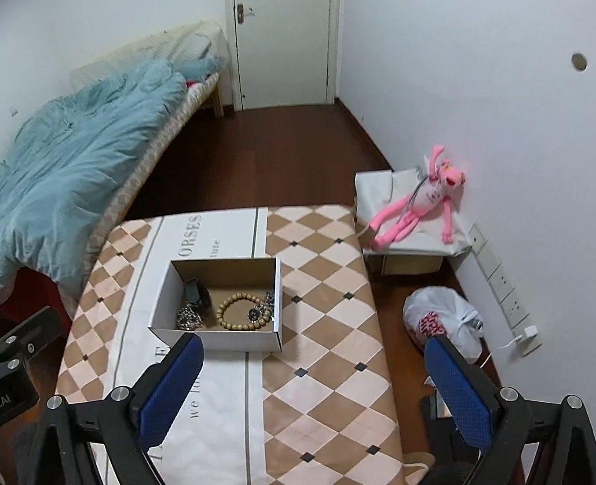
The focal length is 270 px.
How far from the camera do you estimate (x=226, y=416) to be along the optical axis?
29.5cm

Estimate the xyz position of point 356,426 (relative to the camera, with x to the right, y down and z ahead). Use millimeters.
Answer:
(72, 232, 281)

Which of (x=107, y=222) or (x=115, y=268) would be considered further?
(x=107, y=222)

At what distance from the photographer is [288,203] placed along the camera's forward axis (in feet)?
4.273

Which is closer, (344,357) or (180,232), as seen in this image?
(344,357)

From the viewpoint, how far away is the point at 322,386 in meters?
0.323

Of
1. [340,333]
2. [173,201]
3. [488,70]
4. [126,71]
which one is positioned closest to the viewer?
[340,333]

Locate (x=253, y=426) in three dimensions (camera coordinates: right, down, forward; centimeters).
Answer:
(-6.0, 23.3, 28.6)

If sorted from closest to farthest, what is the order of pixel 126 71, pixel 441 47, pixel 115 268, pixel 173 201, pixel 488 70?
pixel 115 268 → pixel 488 70 → pixel 441 47 → pixel 173 201 → pixel 126 71

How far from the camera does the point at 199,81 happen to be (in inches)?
59.15

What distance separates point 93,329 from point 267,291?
341mm

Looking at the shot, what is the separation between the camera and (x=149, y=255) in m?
0.494

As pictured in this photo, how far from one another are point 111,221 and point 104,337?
39.3 cm

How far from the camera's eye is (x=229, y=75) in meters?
2.016

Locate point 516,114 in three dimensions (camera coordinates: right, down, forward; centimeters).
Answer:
(55.3, -34.5, 47.3)

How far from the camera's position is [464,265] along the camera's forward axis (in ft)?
2.649

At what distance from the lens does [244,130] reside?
1.944m

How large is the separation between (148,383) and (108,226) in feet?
2.385

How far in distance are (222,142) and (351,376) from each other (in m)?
1.845

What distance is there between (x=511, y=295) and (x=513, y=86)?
22.61 inches

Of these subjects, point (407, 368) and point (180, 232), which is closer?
point (180, 232)

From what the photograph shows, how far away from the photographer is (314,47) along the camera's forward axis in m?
1.905

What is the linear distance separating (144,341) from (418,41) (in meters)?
1.319
